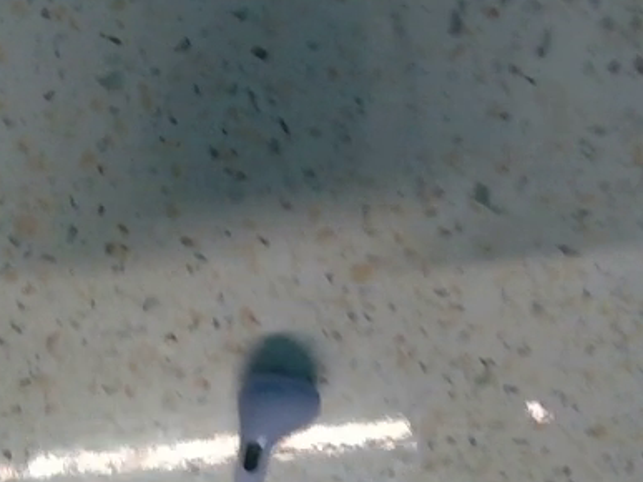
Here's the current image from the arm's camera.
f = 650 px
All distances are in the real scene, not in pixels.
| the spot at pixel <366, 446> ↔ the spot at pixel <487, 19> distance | 3.4 in |
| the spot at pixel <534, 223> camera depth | 5.1 in |
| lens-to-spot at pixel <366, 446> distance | 5.5 in |
